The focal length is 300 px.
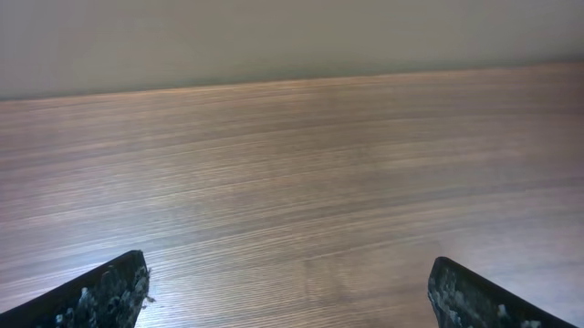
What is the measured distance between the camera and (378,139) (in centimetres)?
43.2

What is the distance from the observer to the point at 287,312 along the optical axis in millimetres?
314

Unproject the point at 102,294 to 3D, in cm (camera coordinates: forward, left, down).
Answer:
(7.3, 4.8, 3.3)

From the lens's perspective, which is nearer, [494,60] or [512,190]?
[512,190]

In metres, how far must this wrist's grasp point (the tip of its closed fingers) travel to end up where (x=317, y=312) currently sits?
0.26

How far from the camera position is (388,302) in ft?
1.06

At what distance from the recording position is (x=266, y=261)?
33.9cm

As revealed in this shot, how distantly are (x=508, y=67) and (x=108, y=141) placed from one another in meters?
0.67

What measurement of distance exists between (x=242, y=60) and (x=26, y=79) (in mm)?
306

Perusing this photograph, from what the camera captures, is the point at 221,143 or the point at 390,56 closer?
the point at 221,143

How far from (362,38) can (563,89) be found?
14.68 inches

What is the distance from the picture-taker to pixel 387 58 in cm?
49.0

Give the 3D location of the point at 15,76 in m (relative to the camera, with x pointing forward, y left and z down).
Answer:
(0.409, 0.388, -0.124)

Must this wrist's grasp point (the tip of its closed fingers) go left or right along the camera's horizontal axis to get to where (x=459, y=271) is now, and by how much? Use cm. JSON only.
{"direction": "right", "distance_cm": 4.7}

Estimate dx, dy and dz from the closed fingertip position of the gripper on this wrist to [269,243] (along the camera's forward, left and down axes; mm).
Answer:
(254, 26, 60)

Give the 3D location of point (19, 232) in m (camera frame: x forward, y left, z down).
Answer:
(0.340, 0.317, 0.079)

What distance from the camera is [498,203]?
39.2cm

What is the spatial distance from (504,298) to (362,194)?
0.32 meters

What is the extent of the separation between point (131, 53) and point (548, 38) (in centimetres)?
67.4

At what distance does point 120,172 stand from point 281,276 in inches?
9.73

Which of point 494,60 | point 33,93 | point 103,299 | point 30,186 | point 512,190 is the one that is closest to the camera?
point 103,299

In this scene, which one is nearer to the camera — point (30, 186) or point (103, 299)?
point (103, 299)

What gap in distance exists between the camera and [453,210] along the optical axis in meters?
0.38

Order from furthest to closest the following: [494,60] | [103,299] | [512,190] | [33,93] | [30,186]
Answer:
[494,60], [33,93], [512,190], [30,186], [103,299]

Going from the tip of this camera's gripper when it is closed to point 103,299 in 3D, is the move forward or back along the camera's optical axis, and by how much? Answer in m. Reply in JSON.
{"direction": "back", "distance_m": 0.022}

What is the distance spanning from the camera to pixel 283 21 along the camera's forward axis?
40.2 centimetres

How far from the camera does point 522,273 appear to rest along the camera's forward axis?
0.35 metres
